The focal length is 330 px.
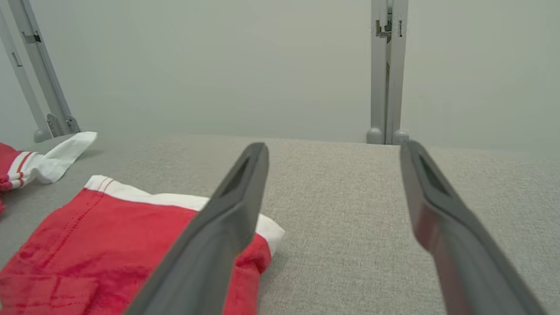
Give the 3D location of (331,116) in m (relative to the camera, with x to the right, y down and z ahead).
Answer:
(0.133, -0.104, 0.846)

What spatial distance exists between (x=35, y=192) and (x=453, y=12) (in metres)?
0.76

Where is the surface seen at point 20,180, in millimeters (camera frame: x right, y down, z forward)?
(-312, 27, 440)

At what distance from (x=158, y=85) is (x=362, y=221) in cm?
81.7

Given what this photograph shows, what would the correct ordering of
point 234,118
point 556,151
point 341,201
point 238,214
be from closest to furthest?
point 238,214 < point 341,201 < point 556,151 < point 234,118

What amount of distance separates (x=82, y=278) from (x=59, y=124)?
1.04 metres

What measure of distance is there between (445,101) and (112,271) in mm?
713

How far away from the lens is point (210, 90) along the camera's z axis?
36.42 inches

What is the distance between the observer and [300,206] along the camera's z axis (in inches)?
14.16

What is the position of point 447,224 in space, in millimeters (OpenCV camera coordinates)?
(39, 16, 75)

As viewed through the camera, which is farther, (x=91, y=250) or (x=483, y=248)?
(x=91, y=250)

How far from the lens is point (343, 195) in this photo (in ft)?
1.21

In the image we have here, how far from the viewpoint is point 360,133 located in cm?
83.8

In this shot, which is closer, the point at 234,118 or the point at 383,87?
the point at 383,87

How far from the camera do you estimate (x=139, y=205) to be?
0.920ft

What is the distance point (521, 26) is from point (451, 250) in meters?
0.74

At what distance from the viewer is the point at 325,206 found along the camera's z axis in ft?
1.17

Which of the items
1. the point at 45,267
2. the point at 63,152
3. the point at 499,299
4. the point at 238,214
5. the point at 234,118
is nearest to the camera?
the point at 499,299

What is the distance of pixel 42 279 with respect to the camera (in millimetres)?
241

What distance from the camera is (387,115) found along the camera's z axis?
0.79m

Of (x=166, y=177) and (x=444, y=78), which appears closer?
(x=166, y=177)

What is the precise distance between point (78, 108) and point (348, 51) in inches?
34.61

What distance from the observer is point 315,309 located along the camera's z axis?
10.16 inches
